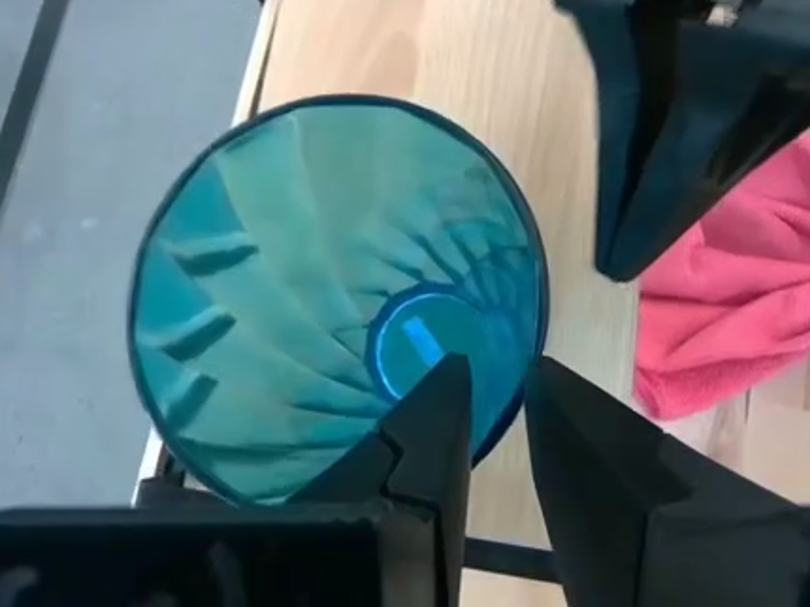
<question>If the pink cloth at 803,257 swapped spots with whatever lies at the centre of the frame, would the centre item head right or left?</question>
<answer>right</answer>
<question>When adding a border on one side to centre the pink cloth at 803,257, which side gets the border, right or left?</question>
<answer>right</answer>
